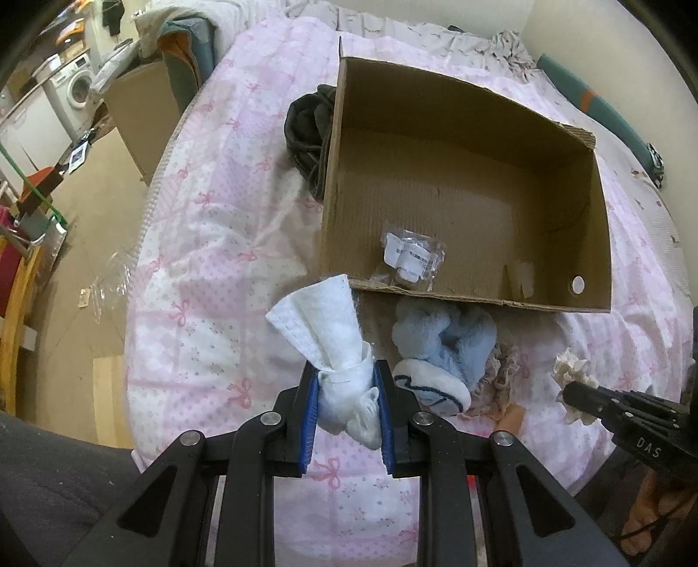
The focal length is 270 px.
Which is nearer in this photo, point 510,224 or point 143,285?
point 143,285

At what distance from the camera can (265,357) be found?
0.197 meters

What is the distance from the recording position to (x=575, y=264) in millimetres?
221

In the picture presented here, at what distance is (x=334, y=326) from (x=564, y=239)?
12.02 inches

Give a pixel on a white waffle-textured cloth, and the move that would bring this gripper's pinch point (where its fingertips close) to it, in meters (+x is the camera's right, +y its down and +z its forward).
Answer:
(324,327), offset (-0.008, -0.022, -0.022)

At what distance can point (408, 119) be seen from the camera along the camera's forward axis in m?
0.223

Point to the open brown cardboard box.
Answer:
(585, 210)

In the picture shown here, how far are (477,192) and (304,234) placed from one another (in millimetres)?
195

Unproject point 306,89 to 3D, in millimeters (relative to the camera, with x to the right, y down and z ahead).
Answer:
(-71, -377, 378)

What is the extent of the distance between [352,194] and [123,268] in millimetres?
970

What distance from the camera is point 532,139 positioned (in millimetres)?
198

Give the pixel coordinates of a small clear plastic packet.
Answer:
[412,255]

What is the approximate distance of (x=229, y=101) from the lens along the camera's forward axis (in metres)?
0.293

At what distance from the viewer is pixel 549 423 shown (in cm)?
19.1

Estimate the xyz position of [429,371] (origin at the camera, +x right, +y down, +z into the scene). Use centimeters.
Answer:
(5.8, 5.2, 17.3)

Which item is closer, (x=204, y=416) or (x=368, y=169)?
(x=204, y=416)

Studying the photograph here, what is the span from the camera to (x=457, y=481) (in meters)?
0.050

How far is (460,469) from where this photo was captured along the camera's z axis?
5.3cm

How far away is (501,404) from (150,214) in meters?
0.444

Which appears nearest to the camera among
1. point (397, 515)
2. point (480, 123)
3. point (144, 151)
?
point (397, 515)
